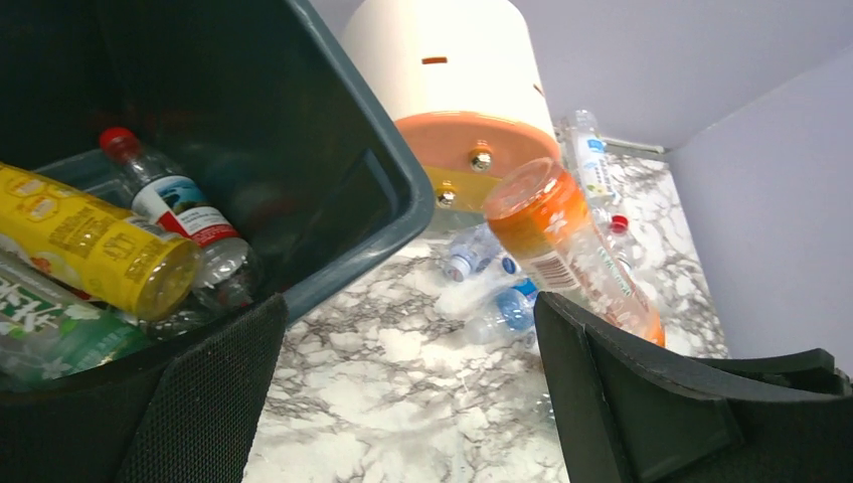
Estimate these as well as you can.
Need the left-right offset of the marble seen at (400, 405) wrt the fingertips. Maybe 1.0 in to the left.
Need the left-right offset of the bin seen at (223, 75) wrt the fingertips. Maybe 4.9 in to the left.
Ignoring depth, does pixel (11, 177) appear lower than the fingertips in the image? No.
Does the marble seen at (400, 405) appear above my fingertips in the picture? No.
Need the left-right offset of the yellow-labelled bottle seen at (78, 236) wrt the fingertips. Maybe 9.2 in to the left.
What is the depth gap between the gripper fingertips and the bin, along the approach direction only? 7.2 in or so.
